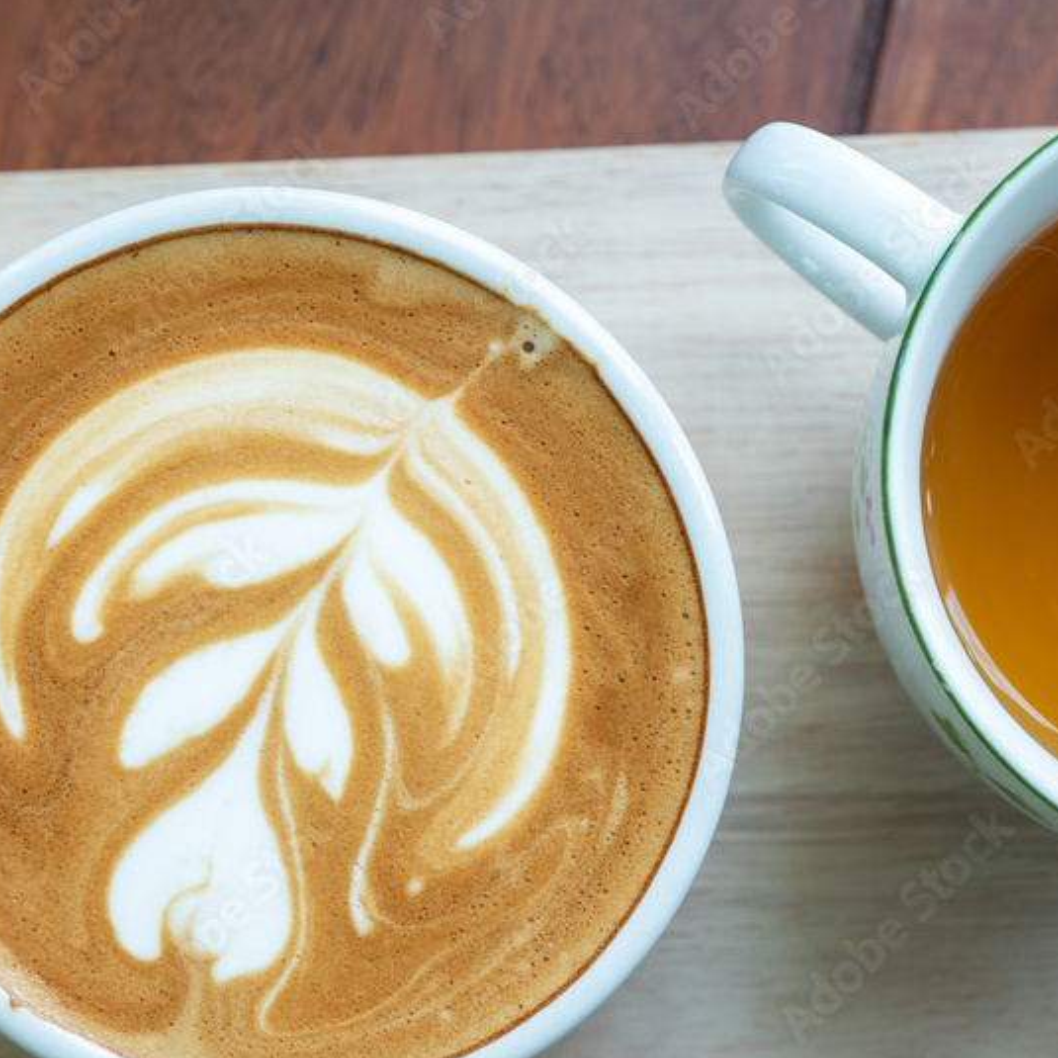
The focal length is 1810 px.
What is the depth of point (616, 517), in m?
0.205
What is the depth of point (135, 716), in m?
0.205
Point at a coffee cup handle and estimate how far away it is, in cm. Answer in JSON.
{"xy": [839, 222], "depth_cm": 19.5}
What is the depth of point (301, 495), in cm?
20.6
